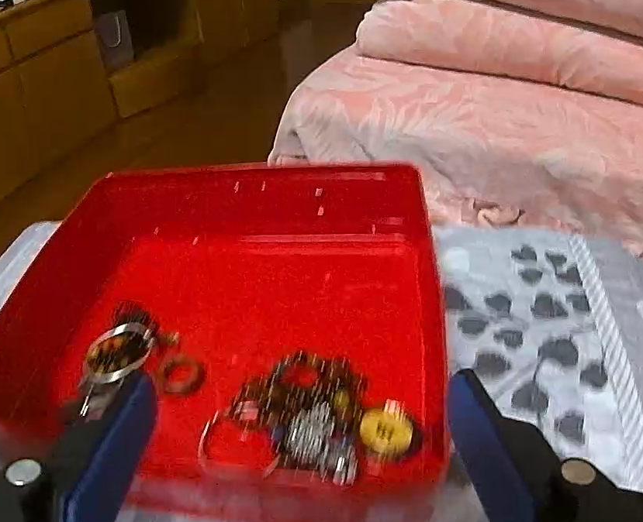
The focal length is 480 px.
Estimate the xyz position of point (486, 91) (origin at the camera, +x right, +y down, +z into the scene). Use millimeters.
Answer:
(273, -278, 717)

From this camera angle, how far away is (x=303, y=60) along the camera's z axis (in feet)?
7.33

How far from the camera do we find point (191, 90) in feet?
6.56

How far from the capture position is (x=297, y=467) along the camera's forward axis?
8.66 inches

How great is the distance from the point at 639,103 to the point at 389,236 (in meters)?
0.64

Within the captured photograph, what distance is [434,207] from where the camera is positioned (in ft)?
2.21

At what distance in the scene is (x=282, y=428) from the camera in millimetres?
233

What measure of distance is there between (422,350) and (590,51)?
26.15 inches

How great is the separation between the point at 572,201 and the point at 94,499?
2.190ft

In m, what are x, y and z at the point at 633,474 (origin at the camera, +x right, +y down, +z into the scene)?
(0.169, 0.114, 0.197)

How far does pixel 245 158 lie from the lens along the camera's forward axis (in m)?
1.49

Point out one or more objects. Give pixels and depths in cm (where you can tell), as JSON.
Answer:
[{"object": "white leaf-patterned cloth", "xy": [556, 309], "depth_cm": 29.2}, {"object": "silver bangle", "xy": [117, 353]}, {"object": "small brown ring", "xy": [180, 372]}, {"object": "red plastic tray", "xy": [400, 246], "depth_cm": 35.3}, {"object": "yellow round bead", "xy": [384, 430], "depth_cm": 23.1}]

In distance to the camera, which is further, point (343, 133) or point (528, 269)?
point (343, 133)

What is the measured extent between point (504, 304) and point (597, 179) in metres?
0.39

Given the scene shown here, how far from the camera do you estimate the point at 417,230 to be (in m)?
0.33

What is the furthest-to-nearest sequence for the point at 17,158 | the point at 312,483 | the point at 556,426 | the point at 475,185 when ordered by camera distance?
the point at 17,158
the point at 475,185
the point at 556,426
the point at 312,483

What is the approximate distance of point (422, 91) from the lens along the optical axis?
72.3 cm

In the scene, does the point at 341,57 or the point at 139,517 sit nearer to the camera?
the point at 139,517
